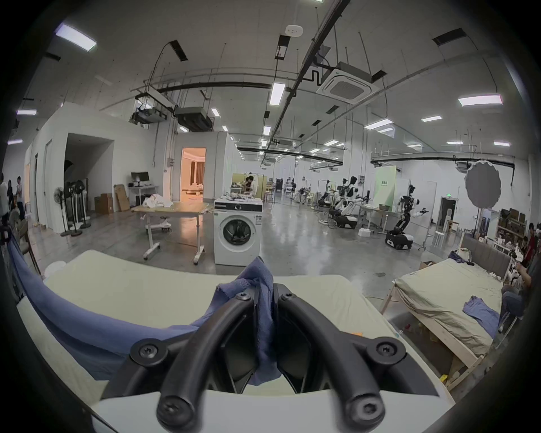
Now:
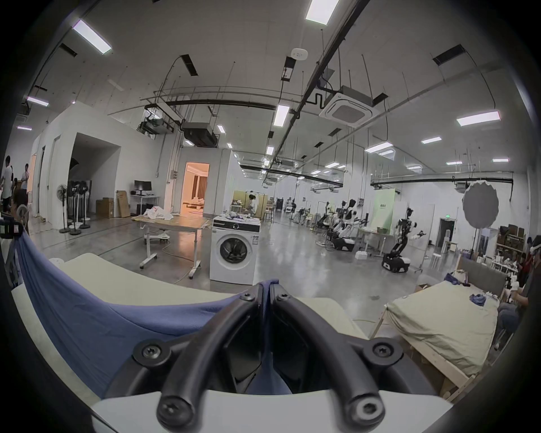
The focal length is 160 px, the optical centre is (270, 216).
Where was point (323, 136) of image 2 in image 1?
[321, 114]
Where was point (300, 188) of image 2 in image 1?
[299, 168]
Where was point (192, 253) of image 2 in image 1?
[195, 239]
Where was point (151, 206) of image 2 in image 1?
[150, 195]
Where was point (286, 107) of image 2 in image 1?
[282, 85]
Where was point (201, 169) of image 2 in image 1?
[198, 155]
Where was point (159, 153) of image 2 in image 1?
[154, 142]
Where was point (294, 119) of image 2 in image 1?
[290, 97]
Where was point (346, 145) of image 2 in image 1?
[344, 122]
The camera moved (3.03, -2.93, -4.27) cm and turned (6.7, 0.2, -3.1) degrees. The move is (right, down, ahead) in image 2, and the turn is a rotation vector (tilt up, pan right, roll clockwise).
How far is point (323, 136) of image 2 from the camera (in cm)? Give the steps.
Same point in image 1: (321, 114)
Lens distortion: too large to triangulate
Depth by eye ≈ 757.6 cm
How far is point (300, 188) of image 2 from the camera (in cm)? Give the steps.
Same point in image 1: (299, 168)
Lens distortion: small
Corrected for the turn = (299, 168) rotated by (-6.7, -0.2, 3.1) degrees = (300, 189)
Shift in y = 189 − 188 = 1 px, too small to triangulate
Depth by eye ≈ 810.7 cm
